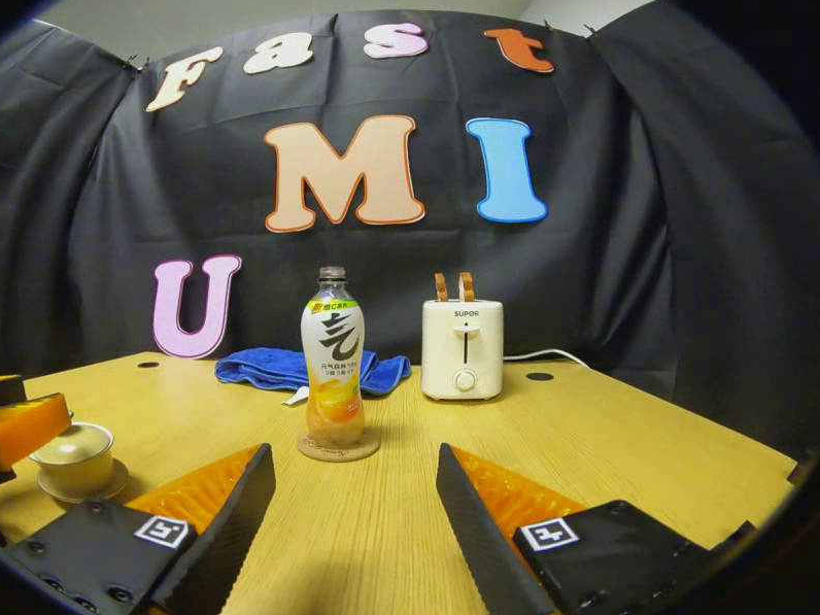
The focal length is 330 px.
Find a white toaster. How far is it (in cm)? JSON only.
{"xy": [462, 349], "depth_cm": 42.2}
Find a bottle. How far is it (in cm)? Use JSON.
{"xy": [334, 364], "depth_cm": 27.8}
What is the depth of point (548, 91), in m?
0.526
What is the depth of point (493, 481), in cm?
9.8
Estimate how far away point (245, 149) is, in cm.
65.2
